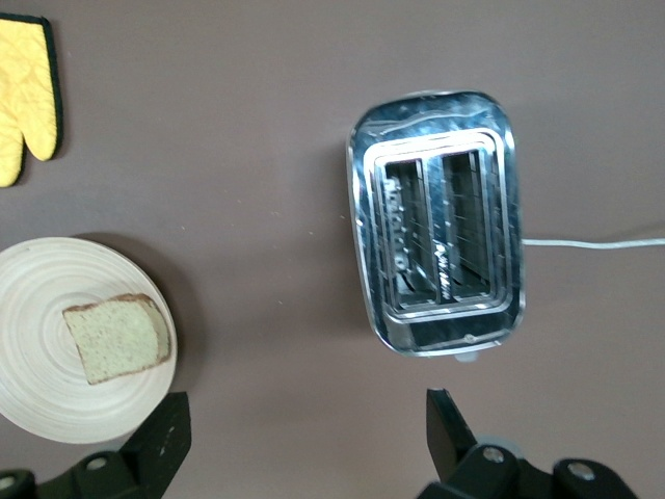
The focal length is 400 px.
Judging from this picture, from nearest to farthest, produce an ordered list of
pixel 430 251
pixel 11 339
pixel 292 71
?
pixel 430 251
pixel 292 71
pixel 11 339

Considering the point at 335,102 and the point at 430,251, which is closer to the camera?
the point at 430,251

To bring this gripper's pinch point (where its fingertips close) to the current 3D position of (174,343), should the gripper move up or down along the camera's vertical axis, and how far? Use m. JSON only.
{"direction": "down", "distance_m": 0.069}

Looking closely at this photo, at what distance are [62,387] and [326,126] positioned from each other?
1.789 ft

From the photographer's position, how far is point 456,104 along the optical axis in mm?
356

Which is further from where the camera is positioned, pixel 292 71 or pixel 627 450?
pixel 627 450

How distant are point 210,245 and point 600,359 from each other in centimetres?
57.9

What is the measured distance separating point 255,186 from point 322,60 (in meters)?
0.19

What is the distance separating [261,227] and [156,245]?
6.10 inches

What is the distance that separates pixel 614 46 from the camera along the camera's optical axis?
20.03 inches

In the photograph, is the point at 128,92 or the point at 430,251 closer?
the point at 430,251

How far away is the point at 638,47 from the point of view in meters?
0.51

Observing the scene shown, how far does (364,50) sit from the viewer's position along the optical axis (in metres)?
0.52

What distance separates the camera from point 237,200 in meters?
0.56

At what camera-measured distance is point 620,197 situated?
1.758 ft

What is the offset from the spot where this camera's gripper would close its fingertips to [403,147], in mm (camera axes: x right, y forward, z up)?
(73, 199, 154)

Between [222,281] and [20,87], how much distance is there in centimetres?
36.7

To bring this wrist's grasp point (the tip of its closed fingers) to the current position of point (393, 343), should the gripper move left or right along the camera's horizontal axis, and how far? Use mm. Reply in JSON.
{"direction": "right", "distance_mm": 68}

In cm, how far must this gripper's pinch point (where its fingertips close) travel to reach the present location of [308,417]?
47.7

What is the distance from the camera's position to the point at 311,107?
534 millimetres

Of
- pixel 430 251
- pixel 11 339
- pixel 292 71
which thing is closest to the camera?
pixel 430 251

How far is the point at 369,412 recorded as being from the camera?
0.59m

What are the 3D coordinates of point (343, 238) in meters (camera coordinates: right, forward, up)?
(0.012, 0.558, 0.017)

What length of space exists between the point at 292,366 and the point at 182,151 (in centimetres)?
34.2

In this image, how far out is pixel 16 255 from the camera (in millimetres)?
539

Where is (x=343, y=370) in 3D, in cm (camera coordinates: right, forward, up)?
(1.2, 58.7, -17.5)

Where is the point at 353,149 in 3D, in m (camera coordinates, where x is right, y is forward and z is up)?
(0.017, 0.367, 0.093)
